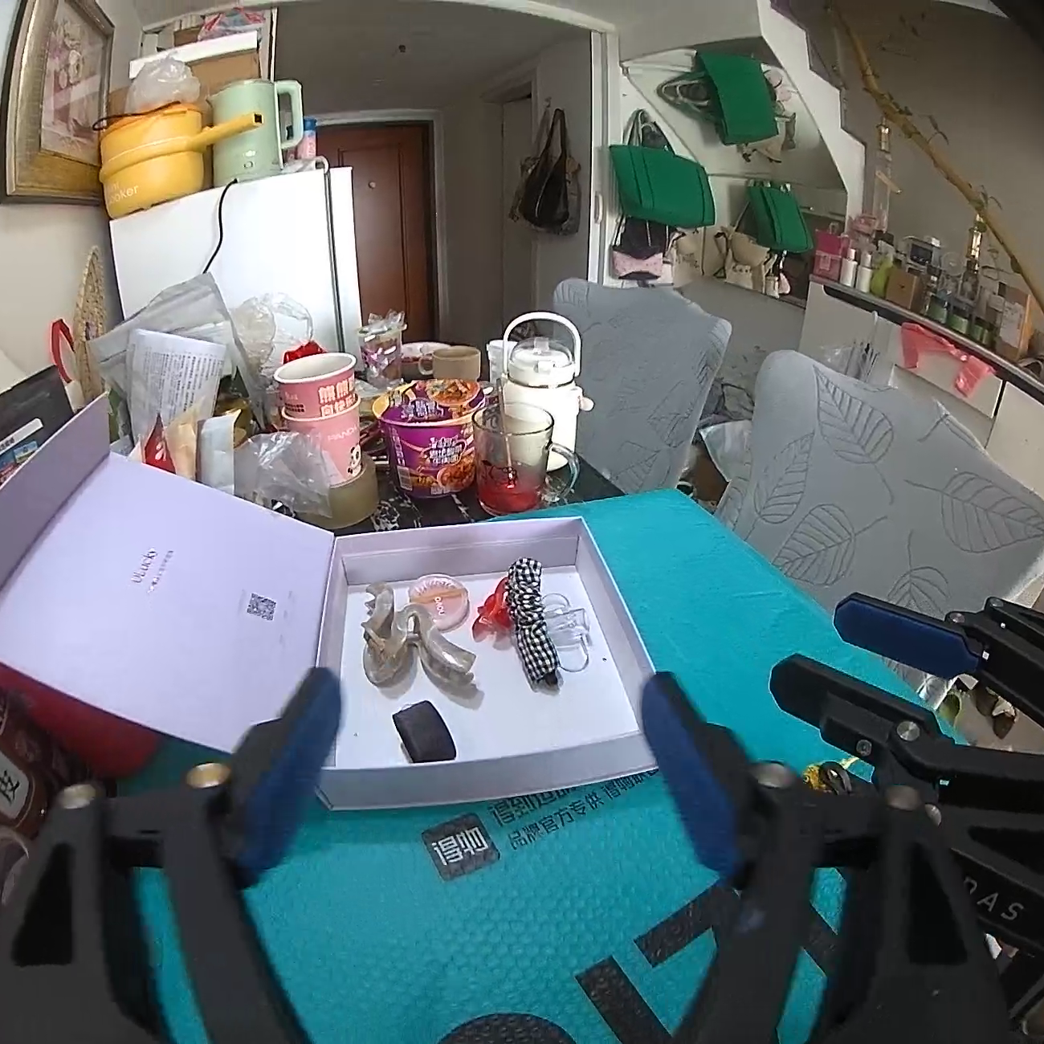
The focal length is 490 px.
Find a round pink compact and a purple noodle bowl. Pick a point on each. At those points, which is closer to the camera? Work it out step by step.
Round pink compact: at (440, 599), depth ~ 39.5 cm
Purple noodle bowl: at (431, 442), depth ~ 50.8 cm
Compare the depths: 39.5 < 50.8
Closer to the camera: round pink compact
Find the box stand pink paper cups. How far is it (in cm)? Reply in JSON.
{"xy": [320, 401], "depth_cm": 43.2}
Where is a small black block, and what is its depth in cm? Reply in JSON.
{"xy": [422, 732], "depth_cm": 27.4}
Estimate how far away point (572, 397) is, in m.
0.549
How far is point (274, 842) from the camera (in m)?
0.069
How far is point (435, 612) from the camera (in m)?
0.388
